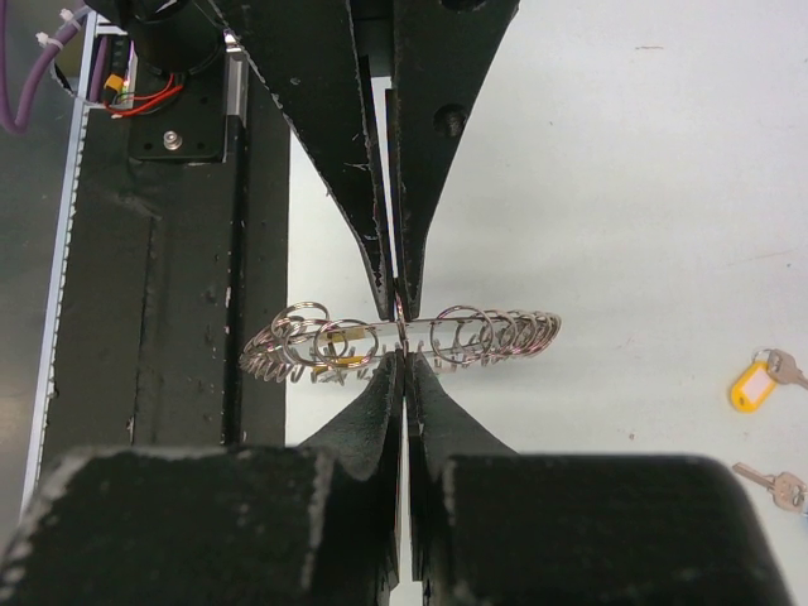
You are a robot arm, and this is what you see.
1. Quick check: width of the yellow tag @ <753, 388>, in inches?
I'd estimate 0.9 in.
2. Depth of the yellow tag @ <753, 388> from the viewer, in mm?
The camera is 364 mm from the yellow tag @ <753, 388>.
